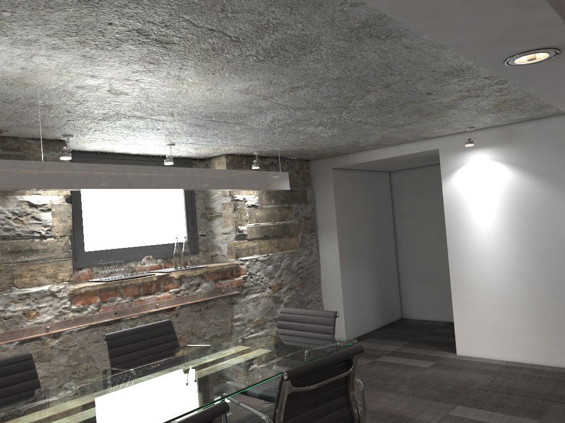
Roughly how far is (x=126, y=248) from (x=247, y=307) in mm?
1324

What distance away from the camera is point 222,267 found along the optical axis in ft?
15.2

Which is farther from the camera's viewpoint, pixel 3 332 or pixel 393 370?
pixel 393 370

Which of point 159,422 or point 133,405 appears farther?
point 133,405

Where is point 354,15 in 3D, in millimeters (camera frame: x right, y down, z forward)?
(263, -716, 1785)

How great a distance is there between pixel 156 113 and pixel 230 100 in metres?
0.51

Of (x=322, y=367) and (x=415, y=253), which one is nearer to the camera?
(x=322, y=367)

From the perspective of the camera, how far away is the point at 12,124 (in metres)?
3.01

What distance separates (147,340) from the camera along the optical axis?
308 cm

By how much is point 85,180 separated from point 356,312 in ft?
14.1

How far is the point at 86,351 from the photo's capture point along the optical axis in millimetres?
3601

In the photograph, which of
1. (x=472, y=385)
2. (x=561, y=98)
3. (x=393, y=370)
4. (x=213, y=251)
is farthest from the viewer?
(x=213, y=251)

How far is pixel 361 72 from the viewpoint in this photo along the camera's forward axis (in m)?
2.49

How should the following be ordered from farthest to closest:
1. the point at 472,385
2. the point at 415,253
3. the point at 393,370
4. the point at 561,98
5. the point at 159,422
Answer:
the point at 415,253
the point at 393,370
the point at 472,385
the point at 561,98
the point at 159,422

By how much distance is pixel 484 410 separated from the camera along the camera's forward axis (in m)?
3.42

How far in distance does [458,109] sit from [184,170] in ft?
7.15

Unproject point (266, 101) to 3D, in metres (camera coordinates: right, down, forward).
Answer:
(-0.09, -0.66, 2.91)

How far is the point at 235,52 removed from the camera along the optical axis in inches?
81.0

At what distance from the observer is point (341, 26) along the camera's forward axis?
1.88m

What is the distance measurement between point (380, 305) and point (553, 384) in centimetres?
259

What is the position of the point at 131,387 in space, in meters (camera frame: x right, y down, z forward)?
(-0.70, 0.82, 2.27)

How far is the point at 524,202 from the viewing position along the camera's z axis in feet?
14.2

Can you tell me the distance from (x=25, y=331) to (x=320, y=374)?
2218 mm
